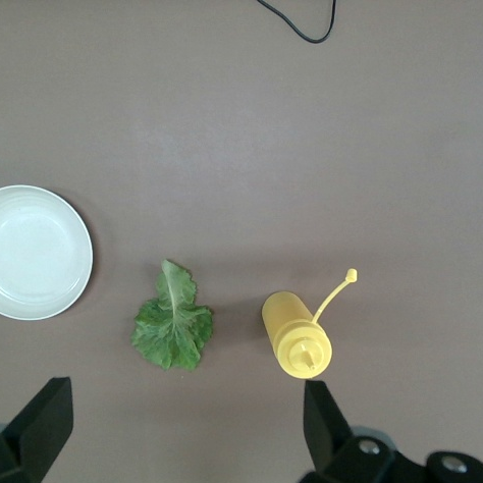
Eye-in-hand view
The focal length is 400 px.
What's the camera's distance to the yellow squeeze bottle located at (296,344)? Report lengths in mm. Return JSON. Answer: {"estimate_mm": 432}
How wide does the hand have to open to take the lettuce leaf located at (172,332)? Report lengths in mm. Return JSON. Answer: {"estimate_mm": 111}
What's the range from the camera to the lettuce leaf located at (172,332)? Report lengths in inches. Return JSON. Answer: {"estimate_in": 23.2}
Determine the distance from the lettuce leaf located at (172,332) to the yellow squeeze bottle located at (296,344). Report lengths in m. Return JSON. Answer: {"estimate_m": 0.220}
